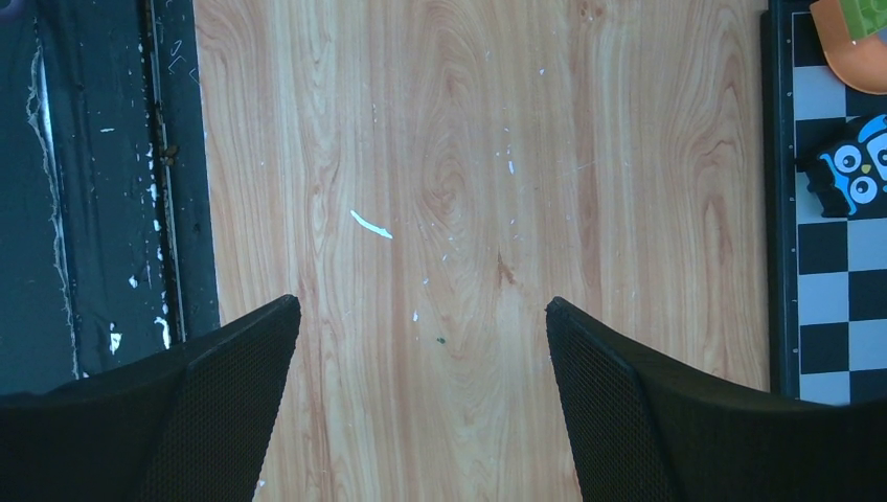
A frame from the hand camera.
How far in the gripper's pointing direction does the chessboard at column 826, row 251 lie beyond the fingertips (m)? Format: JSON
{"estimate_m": 0.118}

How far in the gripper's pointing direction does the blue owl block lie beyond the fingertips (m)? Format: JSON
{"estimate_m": 0.146}

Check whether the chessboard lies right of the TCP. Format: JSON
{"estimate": true}

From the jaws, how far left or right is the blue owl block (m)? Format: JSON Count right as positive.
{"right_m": 0.268}

